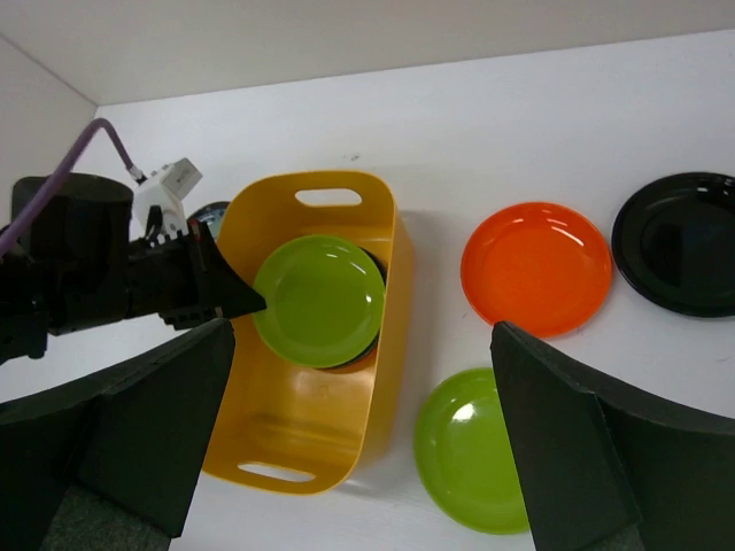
Which is more close to camera, the point at (667, 254) or the point at (200, 499)? Answer in a sentence.
Answer: It's the point at (667, 254).
Which is farther out, the point at (688, 388) or the point at (448, 147)? Tell me briefly.
Answer: The point at (448, 147), by depth.
Find how much deeper the point at (565, 276) is than the point at (130, 520) in this image. Tell me briefly.
Answer: Around 37.9 cm, I think.
